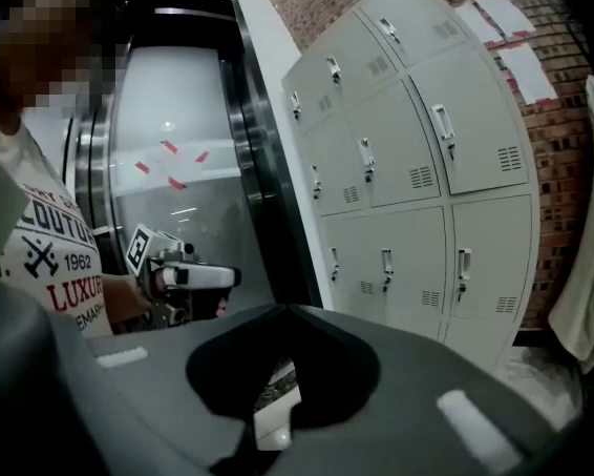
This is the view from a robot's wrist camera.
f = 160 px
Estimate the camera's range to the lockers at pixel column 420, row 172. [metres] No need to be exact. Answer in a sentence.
It's about 0.42 meters away.
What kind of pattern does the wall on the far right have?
It has a reddish-brown brick pattern.
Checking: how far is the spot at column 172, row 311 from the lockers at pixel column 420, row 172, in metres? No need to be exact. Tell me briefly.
0.70 meters
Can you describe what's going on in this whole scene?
A wide-angle view shows a bank of pale grey lockers beside a shiny metal-framed doorway, with a brick-patterned wall on the right. On the left, a person in a printed white T-shirt, whose face is pixelated, is next to a handheld device with a black-and-white square marker. Dark gripper parts fill the bottom of the view.
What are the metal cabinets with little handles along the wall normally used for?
Storing personal belongings securely
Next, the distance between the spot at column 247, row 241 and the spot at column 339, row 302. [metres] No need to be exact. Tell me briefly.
About 0.65 meters, straight-line.
